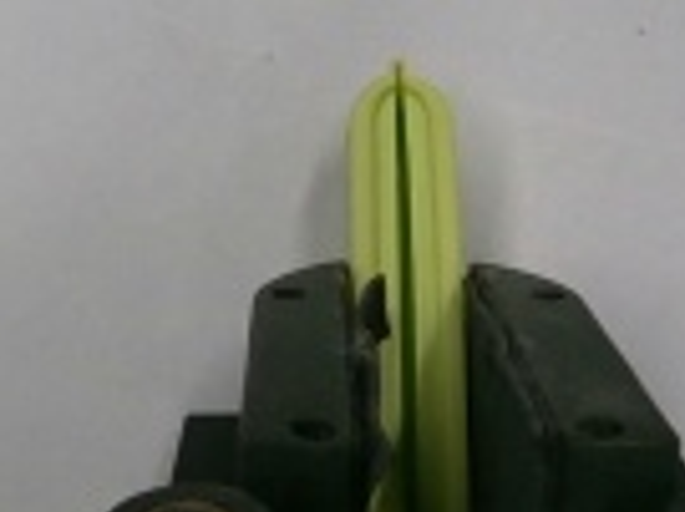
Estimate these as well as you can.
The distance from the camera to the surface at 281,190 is 4.8 inches.
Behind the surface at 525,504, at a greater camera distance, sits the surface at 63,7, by 2.0 inches.
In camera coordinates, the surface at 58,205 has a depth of 4.8 inches.
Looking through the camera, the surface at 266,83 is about 5.0 inches away.
